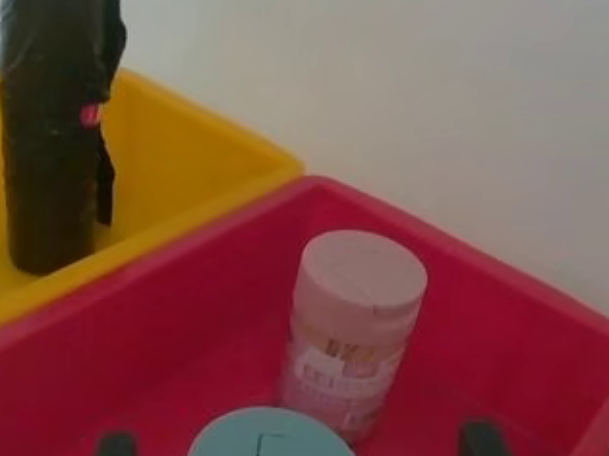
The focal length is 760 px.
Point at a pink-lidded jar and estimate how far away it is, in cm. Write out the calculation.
Location: (362, 285)
Endpoints: (293, 313), (403, 354)
Apparent size = √((403 - 293)² + (354 - 313)²) = 117 px
Real size ≈ 4.5 cm
Depth = focal length × real size / apparent size = 760 × 4.5 / 117 = 29.2 cm
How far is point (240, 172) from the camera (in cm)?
38.9
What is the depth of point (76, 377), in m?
0.283
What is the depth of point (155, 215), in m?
0.434
